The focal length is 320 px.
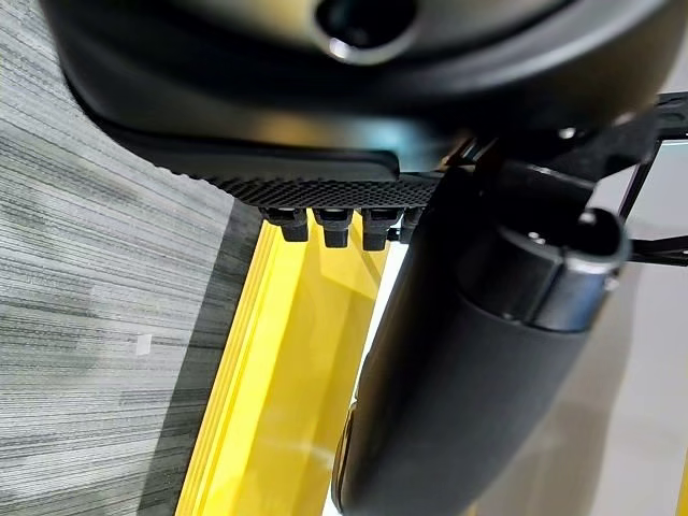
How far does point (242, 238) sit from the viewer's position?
2.673 feet

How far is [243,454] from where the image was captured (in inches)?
25.88

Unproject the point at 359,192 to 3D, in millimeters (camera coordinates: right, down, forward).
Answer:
(0, -23, 100)

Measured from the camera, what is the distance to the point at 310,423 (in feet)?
2.701

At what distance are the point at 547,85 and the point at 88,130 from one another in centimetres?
71.5

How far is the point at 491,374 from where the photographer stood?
73 millimetres

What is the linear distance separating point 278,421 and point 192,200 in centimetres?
52.4

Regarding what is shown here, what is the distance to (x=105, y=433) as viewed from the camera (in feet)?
2.038

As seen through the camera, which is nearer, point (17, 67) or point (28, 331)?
point (17, 67)

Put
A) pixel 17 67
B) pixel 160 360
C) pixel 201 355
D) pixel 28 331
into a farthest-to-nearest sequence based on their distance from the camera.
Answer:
pixel 201 355
pixel 160 360
pixel 28 331
pixel 17 67

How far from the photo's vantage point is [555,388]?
0.075 m

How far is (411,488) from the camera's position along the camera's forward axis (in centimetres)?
9.2

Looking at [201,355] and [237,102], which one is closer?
[237,102]

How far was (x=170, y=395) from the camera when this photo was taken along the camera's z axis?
717mm

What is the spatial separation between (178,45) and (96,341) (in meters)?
0.729

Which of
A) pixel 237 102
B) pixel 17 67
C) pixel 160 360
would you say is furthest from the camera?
pixel 160 360

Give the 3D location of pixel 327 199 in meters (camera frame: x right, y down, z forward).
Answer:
(-0.010, -0.022, 0.103)

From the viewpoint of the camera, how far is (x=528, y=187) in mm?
61

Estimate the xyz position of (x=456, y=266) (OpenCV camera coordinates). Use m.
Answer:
(0.020, -0.001, 0.068)

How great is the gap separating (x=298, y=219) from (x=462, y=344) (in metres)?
0.112

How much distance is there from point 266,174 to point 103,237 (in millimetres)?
666

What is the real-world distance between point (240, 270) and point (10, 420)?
1.555 ft

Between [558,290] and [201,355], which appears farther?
[201,355]
